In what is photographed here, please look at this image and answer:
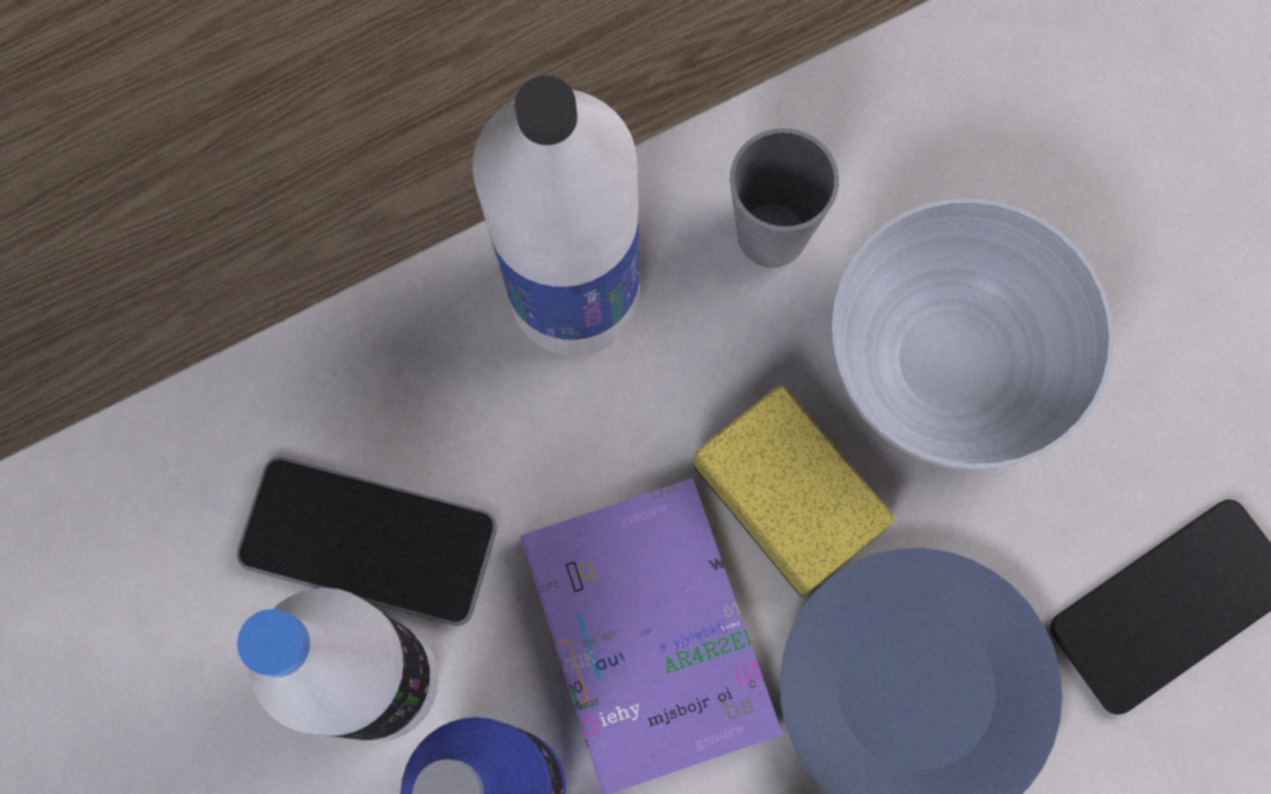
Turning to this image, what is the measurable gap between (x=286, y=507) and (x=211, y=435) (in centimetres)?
7.4

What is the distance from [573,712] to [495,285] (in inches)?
11.38

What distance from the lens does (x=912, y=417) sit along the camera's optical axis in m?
1.049

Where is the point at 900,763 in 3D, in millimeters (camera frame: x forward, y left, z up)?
(1002, -166, -230)

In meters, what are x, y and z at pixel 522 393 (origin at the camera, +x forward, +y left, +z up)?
(1.064, 0.075, 0.002)

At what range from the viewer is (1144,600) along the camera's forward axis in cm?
102.0

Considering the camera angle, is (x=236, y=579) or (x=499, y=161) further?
(x=236, y=579)

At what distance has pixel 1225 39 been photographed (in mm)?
1119

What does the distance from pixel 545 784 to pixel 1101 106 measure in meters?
0.615

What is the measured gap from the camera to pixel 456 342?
1073 mm

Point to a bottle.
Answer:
[562,214]

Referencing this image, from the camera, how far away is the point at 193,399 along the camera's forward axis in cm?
106.6

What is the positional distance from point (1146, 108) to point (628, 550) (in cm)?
47.4

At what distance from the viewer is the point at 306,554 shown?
3.387ft

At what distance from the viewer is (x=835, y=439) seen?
41.54 inches

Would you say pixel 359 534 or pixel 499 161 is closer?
pixel 499 161

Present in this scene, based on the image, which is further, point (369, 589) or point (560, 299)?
point (369, 589)

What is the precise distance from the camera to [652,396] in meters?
1.063
